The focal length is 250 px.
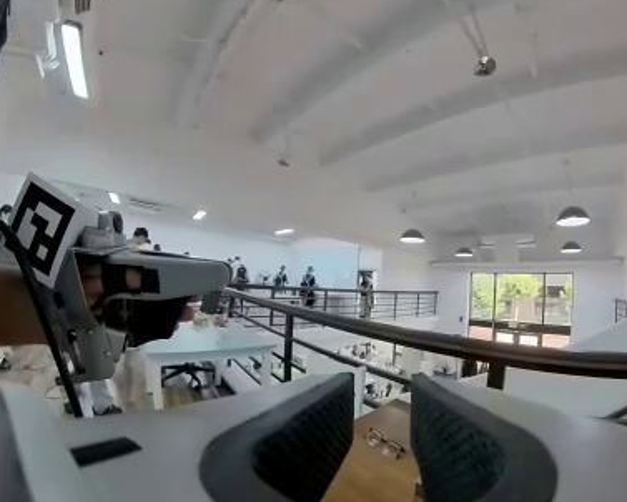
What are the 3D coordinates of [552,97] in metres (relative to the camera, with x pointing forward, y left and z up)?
(2.023, -2.997, 2.121)

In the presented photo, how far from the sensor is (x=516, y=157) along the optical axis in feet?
11.023

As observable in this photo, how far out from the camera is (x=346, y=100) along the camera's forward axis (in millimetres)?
3445

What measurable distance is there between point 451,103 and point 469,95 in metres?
0.304

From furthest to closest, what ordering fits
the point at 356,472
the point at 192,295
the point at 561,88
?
1. the point at 561,88
2. the point at 356,472
3. the point at 192,295

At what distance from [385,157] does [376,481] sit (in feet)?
17.039

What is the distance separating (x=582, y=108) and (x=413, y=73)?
2.531 meters

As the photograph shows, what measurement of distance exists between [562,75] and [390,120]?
8.651 feet

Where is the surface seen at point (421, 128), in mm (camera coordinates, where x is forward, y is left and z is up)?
(3628, -1694, 2054)

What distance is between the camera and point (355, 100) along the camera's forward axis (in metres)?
3.408

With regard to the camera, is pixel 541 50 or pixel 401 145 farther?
pixel 401 145

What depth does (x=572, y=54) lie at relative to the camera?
1.371 metres

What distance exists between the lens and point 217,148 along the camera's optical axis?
15.619 ft

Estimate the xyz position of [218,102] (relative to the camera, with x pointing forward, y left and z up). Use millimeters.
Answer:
(3641, 1560, 2264)

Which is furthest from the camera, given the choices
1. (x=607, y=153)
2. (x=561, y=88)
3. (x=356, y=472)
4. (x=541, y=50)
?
(x=607, y=153)

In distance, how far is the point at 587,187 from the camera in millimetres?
3061

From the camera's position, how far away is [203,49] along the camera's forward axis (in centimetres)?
238.8

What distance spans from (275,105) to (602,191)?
22.070ft

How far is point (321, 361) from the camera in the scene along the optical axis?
119.3 centimetres

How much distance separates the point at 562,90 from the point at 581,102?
42.2 centimetres

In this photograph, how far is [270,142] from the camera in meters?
4.622

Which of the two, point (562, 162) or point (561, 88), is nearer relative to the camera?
point (561, 88)
